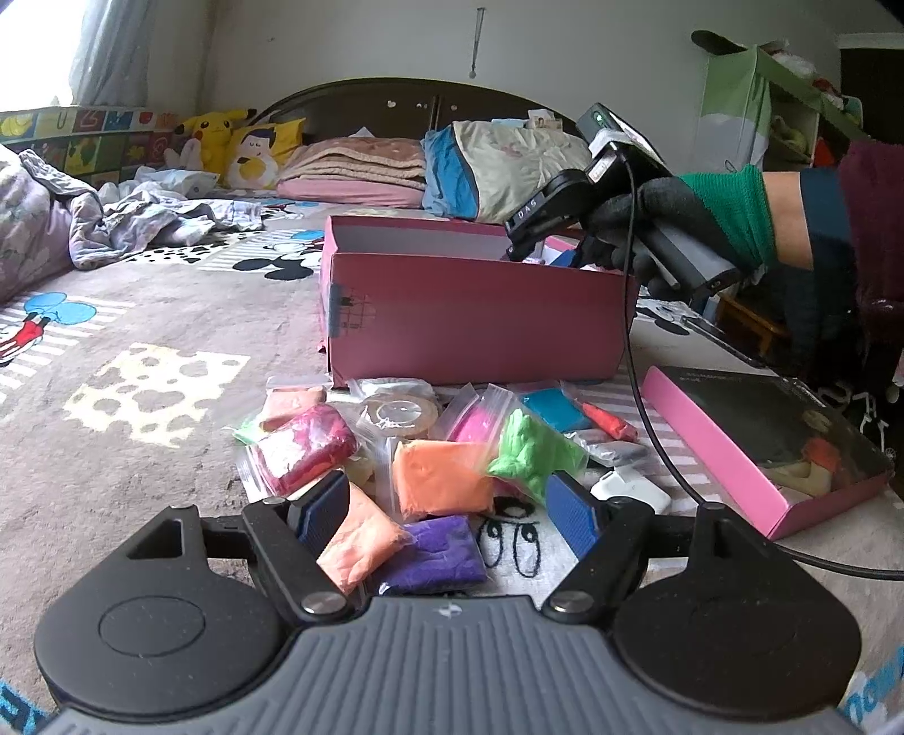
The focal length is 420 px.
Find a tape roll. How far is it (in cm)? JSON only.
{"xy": [406, 417], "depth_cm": 24.8}
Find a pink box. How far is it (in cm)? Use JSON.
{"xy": [416, 297], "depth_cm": 30.2}
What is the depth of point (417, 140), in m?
1.455
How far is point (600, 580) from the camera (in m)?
0.064
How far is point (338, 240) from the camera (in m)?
0.446
